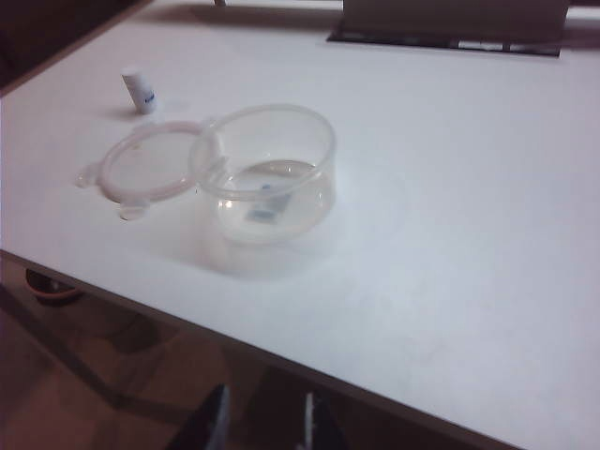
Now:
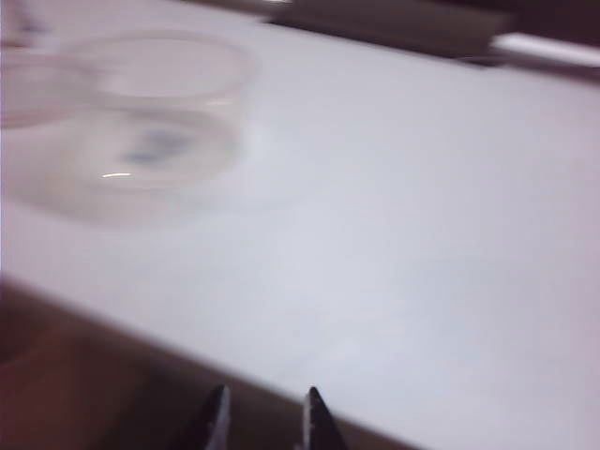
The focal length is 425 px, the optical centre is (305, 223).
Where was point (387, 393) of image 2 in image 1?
[471, 402]
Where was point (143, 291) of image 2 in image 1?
[288, 331]
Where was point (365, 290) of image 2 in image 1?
[449, 318]
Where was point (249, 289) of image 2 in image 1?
[361, 324]
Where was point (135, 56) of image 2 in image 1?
[233, 108]
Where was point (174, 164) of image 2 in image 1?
[286, 217]
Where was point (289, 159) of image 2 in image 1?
[375, 199]
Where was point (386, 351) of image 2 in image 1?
[469, 369]
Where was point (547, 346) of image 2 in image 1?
out of view
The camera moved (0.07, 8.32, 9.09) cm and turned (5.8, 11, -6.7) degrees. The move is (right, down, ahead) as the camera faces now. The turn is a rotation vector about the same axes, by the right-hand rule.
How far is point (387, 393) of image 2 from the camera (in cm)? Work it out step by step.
Same point in image 1: (471, 402)
Lens distortion: small
Corrected for the turn = (471, 402) rotated by (-5.8, -11, 6.7) degrees = (364, 458)
Shift in y = 458 - 393 = 65 px
Pixels from centre = 458 - 223 = 235 px
Depth = (focal length * move down - pixels from centre * move ahead) / shift = (425 * 8.32 - 235 * 9.09) / 65 = (3536 - 2136.15) / 65 = 1399.85 / 65 = 21.5 cm
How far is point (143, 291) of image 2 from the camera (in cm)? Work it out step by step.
Same point in image 1: (288, 331)
Lens distortion: small
Corrected for the turn = (288, 331) rotated by (-5.8, -11, 6.7) degrees = (187, 374)
Shift in y = 374 - 291 = 83 px
Pixels from centre = 374 - 223 = 151 px
Depth = (focal length * move down - pixels from centre * move ahead) / shift = (425 * 8.32 - 151 * 9.09) / 83 = (3536 - 1372.59) / 83 = 2163.41 / 83 = 26.1 cm
